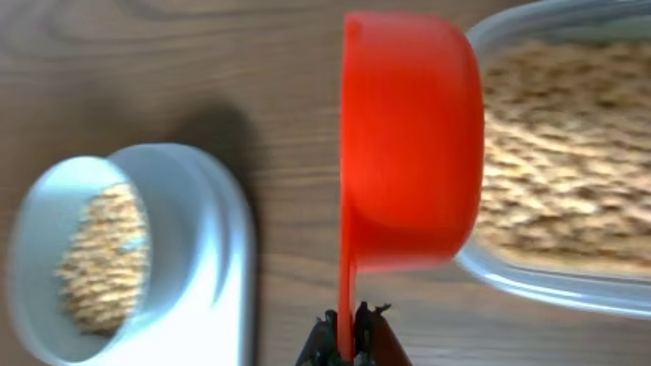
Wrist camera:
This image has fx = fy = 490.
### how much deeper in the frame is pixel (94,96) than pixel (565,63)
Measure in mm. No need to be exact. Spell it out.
Two hundred twenty-seven millimetres.

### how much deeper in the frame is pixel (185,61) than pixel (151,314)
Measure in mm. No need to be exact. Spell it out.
One hundred seven millimetres.

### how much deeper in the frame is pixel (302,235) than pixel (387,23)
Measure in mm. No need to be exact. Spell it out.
Two hundred eleven millimetres.

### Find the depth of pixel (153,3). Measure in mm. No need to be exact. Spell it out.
Four hundred six millimetres.

